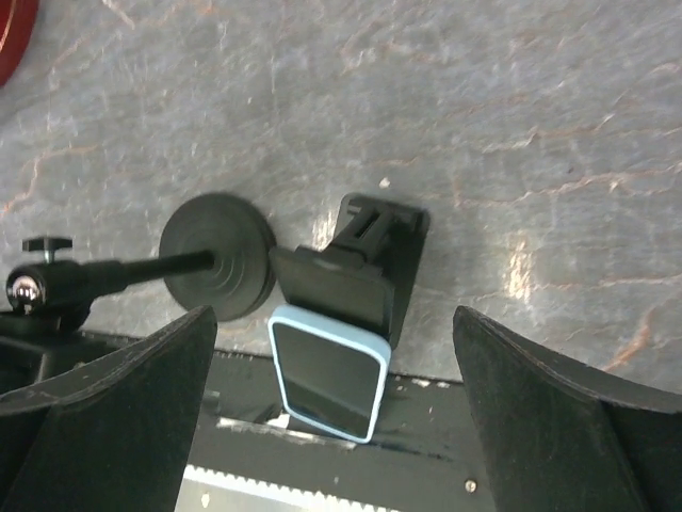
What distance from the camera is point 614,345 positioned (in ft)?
0.95

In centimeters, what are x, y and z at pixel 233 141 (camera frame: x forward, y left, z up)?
(35.8, 9.0, 9.9)

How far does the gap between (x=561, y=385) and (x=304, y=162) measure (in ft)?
0.95

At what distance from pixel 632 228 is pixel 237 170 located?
0.30 meters

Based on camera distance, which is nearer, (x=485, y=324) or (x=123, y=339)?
(x=485, y=324)

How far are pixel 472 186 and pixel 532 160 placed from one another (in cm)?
4.4

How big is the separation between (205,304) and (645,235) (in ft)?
1.10

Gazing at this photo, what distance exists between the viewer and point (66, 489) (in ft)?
0.22

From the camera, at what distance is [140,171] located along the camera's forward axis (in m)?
0.39

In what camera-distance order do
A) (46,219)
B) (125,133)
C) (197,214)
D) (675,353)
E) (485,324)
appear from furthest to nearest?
(46,219) → (125,133) → (197,214) → (675,353) → (485,324)

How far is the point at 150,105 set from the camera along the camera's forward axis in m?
0.38

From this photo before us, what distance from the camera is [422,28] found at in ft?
1.01

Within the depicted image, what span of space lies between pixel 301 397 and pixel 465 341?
8.06 inches

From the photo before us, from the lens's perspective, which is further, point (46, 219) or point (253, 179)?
point (46, 219)

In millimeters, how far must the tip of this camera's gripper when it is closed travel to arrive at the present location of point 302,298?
92

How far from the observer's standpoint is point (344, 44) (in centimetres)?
32.4

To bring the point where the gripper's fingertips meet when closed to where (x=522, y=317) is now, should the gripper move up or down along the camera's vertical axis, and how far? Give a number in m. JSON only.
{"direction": "down", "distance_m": 0.024}

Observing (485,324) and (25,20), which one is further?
(25,20)

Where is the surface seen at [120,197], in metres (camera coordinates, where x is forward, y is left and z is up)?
(0.396, 0.208, 0.056)

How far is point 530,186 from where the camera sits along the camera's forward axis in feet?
0.97

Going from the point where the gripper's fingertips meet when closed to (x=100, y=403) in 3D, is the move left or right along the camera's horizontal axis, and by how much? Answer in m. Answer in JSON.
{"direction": "left", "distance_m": 0.042}

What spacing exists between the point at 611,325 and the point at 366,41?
275mm

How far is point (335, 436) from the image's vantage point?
1.143ft

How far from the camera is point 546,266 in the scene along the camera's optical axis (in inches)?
11.69

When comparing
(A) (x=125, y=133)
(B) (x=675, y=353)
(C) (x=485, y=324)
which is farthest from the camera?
(A) (x=125, y=133)

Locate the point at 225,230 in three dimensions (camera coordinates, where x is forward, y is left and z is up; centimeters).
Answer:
(34.5, 9.4, 2.1)

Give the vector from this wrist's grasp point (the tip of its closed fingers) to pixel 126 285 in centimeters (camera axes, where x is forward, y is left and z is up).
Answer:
(10.6, 12.9, 0.3)
